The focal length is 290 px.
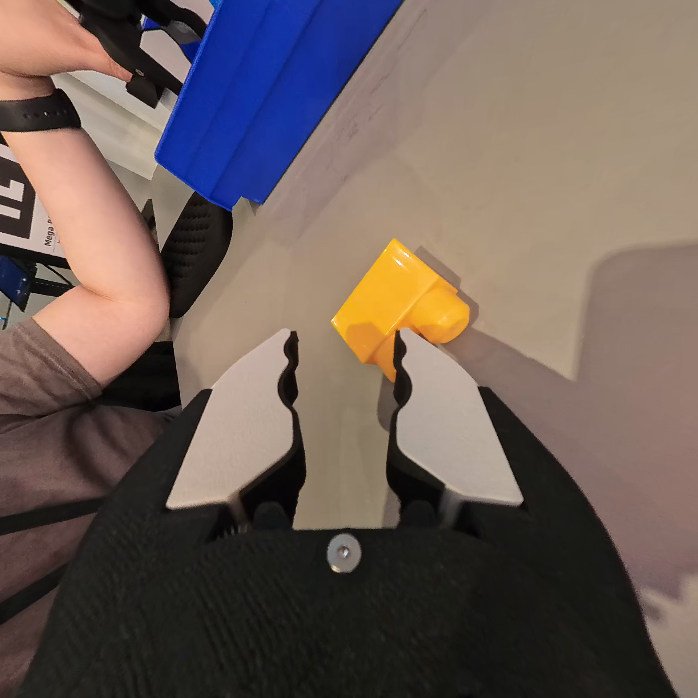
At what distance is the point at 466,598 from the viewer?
45mm

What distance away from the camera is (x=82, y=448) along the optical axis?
1.120 ft

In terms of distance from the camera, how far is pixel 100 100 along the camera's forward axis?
1.84 meters

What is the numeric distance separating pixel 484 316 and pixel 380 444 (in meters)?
0.10

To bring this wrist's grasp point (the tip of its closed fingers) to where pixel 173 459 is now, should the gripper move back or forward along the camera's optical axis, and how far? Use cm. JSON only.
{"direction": "back", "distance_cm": 7.5}

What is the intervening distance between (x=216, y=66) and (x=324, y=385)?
0.24 metres

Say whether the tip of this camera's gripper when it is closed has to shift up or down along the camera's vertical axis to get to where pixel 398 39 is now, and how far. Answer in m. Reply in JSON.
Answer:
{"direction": "up", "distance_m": 0.226}

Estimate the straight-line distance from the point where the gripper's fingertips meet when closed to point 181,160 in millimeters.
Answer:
223

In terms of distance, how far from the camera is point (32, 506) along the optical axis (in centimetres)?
29.4

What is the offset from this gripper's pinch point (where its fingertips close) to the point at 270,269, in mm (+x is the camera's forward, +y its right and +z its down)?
(147, -77, -73)

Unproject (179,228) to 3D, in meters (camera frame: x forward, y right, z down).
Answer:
(0.408, -0.237, -0.168)

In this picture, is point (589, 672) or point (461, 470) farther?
point (461, 470)

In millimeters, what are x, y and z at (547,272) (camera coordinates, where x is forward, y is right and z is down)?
(144, 97, -37)

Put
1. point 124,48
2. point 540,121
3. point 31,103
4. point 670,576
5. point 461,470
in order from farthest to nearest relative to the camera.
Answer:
point 31,103 → point 124,48 → point 540,121 → point 670,576 → point 461,470

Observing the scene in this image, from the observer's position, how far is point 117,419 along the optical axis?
0.38 meters

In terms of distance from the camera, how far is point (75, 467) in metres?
0.33

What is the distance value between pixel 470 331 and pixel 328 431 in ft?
0.41

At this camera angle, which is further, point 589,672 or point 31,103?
point 31,103

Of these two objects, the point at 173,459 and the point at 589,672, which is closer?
the point at 589,672

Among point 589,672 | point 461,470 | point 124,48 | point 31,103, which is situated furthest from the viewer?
point 31,103

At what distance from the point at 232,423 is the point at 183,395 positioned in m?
0.36

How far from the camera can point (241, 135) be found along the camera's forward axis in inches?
9.70

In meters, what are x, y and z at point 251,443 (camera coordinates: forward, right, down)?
(0.075, -0.025, 0.024)

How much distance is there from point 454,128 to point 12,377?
0.48 m

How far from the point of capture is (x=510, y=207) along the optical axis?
0.16 meters

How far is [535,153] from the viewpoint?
15.3cm

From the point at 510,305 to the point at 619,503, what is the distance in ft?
0.31
